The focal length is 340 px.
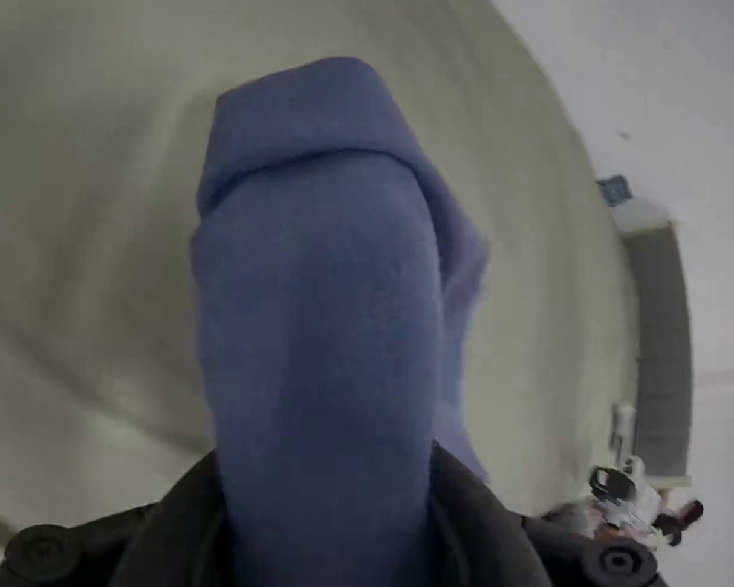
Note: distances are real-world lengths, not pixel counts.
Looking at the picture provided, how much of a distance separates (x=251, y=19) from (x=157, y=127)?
9.8 cm

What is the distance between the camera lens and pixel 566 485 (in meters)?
0.468

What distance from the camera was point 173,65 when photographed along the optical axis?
0.116 m

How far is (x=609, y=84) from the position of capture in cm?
83.0

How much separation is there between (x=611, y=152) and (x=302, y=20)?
1425 millimetres

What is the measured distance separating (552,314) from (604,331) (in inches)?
18.70

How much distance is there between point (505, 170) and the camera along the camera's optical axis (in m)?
0.354

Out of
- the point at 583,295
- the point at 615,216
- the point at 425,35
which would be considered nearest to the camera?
the point at 425,35

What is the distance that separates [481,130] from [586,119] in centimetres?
105.9

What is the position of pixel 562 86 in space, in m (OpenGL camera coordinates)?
(0.676, 0.684, -0.903)

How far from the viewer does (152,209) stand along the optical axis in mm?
109

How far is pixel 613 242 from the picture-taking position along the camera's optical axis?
3.824 ft

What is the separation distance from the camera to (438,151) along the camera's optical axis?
10.24 inches

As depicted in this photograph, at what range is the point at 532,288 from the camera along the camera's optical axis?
361 millimetres

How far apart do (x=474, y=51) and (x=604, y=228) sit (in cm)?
94.0

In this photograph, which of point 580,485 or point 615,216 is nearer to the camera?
point 580,485

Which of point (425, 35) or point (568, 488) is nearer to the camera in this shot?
point (425, 35)

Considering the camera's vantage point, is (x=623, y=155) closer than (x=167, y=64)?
No

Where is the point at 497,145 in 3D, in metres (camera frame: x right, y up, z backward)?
(0.153, 0.168, -0.355)

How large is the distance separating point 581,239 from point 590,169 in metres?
0.696

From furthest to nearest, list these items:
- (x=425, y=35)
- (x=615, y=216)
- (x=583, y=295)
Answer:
(x=615, y=216)
(x=583, y=295)
(x=425, y=35)

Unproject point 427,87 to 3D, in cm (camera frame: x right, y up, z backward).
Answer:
(5.5, 17.8, -26.1)

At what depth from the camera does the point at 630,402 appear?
104.5cm
